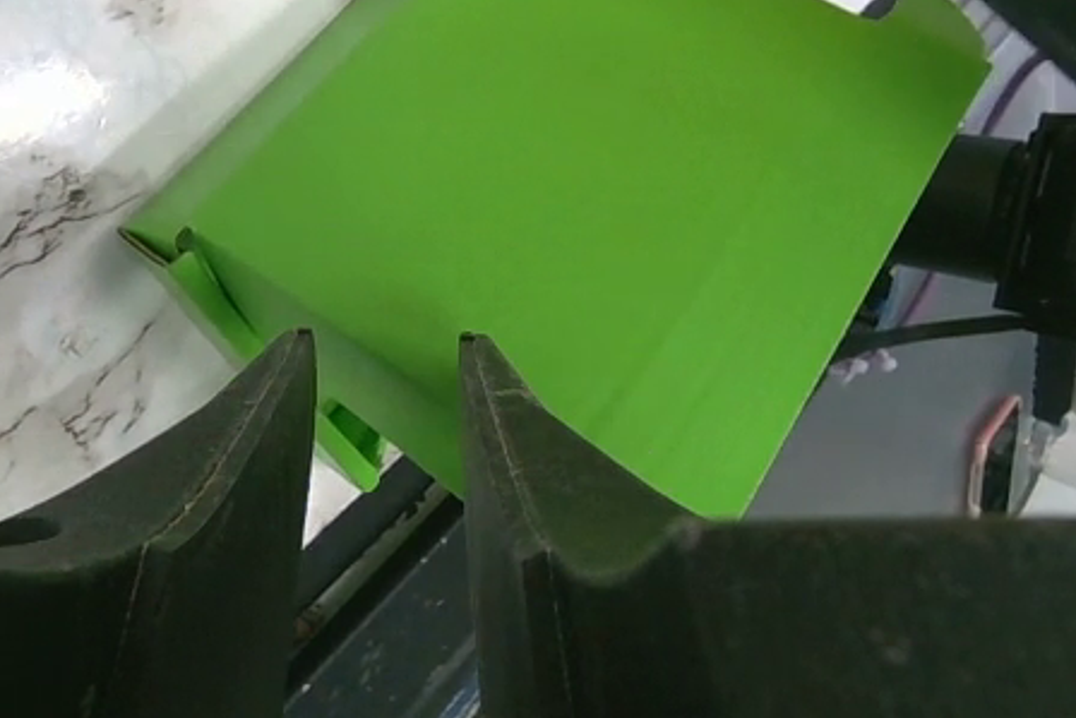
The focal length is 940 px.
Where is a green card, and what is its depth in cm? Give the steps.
Location: (580, 140)
Endpoints: (307, 49), (837, 341)
Span in the image = sqrt((837 - 307)^2 + (341 - 49)^2) = 605 px
Actual span ≈ 11.9 cm
Distance = focal length * actual span / span in the image = 940 * 11.9 / 605 = 18.5 cm
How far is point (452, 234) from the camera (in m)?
0.171
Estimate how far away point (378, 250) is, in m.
0.169
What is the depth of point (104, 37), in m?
0.176
